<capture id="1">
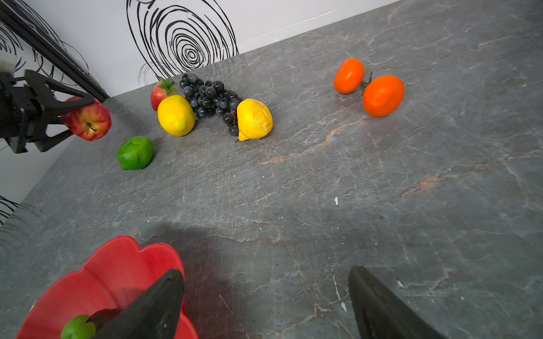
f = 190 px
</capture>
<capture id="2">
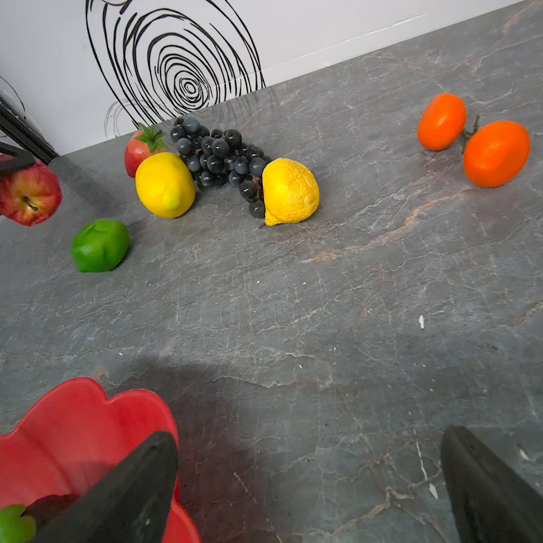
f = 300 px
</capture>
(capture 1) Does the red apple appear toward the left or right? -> left
